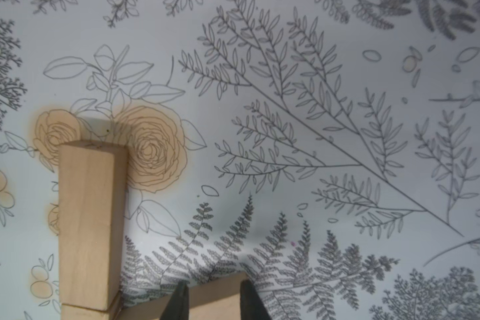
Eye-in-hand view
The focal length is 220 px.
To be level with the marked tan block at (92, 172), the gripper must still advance 2 cm.
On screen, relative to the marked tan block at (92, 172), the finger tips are lower.
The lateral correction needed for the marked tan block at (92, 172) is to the left.
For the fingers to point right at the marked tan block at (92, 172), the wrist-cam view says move up.
